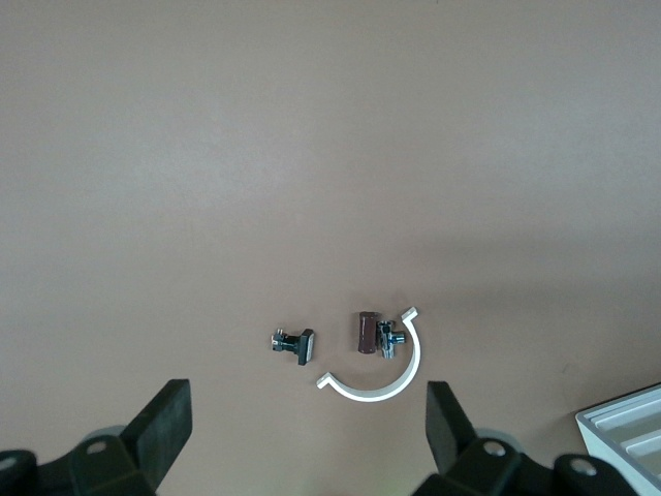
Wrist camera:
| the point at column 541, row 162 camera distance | 60.7 centimeters |
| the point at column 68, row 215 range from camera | 63.0 centimeters |
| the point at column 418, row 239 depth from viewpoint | 62.6 centimeters |
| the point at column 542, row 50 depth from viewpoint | 58.5 centimeters |
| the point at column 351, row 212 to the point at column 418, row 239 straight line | 11.3 centimeters |
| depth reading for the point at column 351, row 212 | 62.2 centimeters |
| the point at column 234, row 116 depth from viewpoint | 60.5 centimeters |
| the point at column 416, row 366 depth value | 63.8 centimeters |
